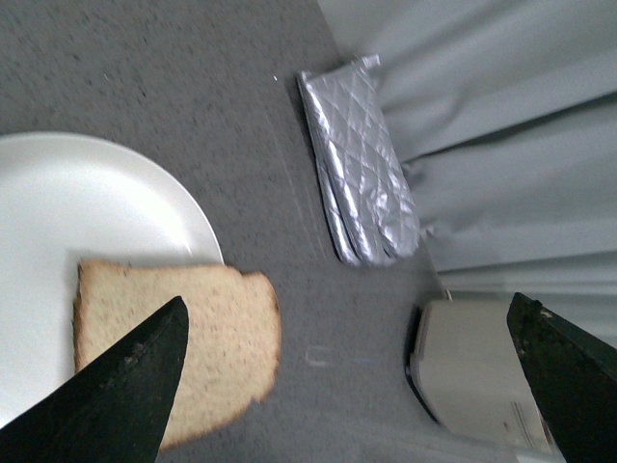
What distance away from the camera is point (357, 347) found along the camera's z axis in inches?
18.41

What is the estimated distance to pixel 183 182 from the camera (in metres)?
0.283

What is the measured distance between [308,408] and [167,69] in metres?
0.324

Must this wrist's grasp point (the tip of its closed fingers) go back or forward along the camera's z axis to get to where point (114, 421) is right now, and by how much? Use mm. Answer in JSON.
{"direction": "back", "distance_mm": 33}

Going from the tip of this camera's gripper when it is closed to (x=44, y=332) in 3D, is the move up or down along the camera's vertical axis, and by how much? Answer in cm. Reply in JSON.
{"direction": "down", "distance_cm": 3.0}

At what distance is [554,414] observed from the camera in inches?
3.34

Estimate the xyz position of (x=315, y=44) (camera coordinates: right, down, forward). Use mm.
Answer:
(9, -224, 447)

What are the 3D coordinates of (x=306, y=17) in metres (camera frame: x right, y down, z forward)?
(-0.002, -0.250, 0.437)

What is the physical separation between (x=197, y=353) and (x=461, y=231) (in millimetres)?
530

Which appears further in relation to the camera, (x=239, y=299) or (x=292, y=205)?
(x=292, y=205)

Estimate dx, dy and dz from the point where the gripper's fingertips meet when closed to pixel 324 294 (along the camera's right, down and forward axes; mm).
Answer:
(7, 44, 317)

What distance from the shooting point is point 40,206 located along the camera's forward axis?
0.199 metres

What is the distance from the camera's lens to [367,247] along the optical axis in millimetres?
431

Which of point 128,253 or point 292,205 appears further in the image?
point 292,205

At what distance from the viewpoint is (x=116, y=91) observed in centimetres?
24.4

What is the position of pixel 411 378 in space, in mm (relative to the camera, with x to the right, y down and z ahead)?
(157, 216, 586)

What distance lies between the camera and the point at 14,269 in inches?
7.36

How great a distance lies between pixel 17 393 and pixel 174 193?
13.7 cm

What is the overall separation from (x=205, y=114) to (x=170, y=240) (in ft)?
0.356

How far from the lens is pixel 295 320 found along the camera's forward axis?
37.4 centimetres

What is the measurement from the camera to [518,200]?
0.578m

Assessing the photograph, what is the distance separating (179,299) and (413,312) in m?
0.572

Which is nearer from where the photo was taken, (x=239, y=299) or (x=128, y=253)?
(x=128, y=253)

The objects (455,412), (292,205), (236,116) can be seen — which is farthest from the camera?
(455,412)

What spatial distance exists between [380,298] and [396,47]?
0.321 meters

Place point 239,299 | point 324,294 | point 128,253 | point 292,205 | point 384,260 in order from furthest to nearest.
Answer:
point 384,260
point 324,294
point 292,205
point 239,299
point 128,253

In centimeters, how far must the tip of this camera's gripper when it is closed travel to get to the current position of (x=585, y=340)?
5.2
